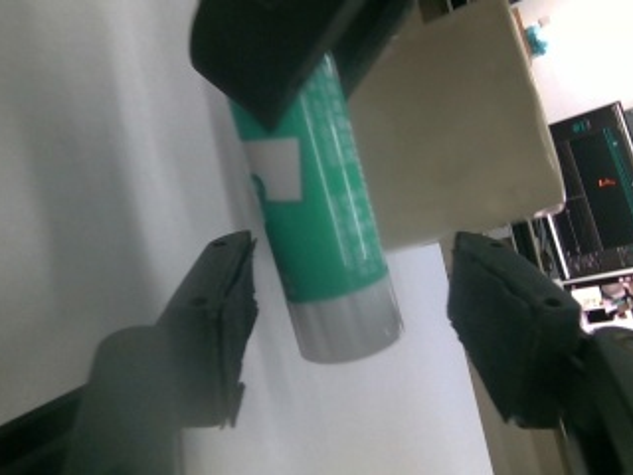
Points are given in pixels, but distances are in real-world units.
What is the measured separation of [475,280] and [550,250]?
2.31 m

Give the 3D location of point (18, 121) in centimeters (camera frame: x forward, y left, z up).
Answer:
(10.2, 7.1, 2.8)

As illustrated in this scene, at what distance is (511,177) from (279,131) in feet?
0.30

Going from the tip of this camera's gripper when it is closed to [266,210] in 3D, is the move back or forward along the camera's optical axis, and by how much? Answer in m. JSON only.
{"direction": "back", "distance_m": 0.022}

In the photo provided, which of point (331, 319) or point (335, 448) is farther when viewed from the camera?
point (335, 448)

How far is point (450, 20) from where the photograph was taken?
0.15 metres

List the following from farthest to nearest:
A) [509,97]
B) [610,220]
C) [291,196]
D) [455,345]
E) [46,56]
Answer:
[610,220], [455,345], [509,97], [46,56], [291,196]

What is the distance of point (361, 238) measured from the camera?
86 mm

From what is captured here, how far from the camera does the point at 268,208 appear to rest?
90 millimetres

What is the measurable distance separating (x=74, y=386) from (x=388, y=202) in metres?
0.11

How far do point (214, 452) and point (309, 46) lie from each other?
0.12 meters

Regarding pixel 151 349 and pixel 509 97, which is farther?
pixel 509 97

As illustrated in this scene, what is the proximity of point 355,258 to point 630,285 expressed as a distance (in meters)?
2.35

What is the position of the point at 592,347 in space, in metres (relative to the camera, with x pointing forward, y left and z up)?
(0.064, -0.041, -0.016)

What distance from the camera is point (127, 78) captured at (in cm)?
13.5

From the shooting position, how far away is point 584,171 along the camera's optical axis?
2036 mm

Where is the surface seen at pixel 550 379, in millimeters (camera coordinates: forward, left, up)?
(70, -38, -23)

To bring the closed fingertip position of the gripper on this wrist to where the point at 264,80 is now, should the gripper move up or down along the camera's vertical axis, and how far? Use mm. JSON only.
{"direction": "up", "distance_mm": 34}

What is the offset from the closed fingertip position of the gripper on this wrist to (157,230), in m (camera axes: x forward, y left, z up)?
(0.018, 0.056, 0.008)

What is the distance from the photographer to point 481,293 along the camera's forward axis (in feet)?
0.27

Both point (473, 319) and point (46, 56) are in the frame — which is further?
point (46, 56)

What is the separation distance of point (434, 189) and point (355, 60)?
0.220 ft

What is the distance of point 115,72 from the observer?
0.13m

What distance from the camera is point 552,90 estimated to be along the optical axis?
9.099 ft

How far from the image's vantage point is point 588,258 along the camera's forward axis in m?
2.02

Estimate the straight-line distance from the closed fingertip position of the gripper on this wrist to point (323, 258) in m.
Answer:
0.03

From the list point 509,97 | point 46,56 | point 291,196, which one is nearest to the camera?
point 291,196
